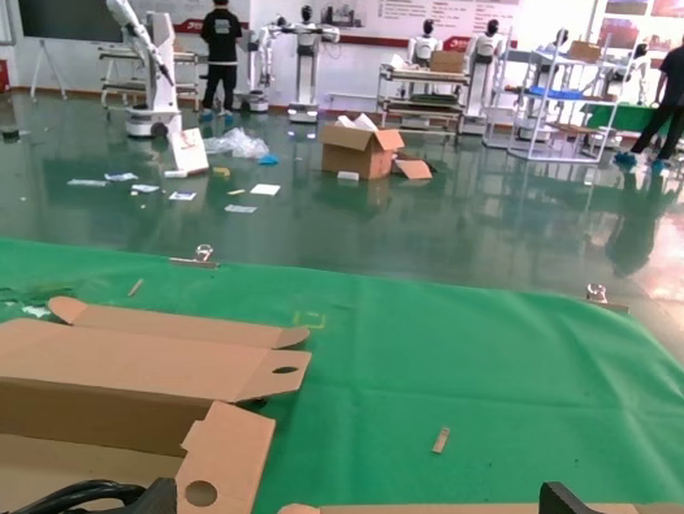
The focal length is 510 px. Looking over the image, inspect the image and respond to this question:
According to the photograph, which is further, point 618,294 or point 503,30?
point 503,30

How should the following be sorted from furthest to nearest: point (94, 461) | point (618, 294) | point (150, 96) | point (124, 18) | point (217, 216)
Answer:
1. point (150, 96)
2. point (124, 18)
3. point (217, 216)
4. point (618, 294)
5. point (94, 461)

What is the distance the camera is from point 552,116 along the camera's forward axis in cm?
516.1

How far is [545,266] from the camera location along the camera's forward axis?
111.27 inches

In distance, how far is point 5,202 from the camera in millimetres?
2995

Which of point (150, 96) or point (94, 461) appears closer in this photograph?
point (94, 461)

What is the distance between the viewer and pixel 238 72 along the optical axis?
5.638 metres

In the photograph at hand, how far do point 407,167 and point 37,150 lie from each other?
3.000m

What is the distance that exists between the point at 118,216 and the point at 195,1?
3468 millimetres

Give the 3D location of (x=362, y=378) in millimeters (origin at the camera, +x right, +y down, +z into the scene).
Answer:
(21, 125, 525)

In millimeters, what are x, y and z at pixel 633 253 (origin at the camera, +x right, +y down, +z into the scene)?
(1737, -21, 3065)

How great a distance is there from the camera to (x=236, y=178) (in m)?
3.819

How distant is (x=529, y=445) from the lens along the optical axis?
1.476ft

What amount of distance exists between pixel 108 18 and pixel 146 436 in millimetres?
6046

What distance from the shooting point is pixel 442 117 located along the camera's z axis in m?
5.438

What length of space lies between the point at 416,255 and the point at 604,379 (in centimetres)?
227.7

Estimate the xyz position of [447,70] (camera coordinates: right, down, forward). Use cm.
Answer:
(107.5, -189.1, 527.5)

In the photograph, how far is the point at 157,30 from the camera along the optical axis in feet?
13.867

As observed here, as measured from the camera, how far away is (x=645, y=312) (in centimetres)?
235.2

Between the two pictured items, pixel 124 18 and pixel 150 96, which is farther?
pixel 150 96

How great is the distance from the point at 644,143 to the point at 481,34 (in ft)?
6.418

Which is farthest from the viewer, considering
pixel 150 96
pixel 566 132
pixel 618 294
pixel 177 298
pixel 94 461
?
pixel 566 132

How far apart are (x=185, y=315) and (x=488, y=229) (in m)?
2.901
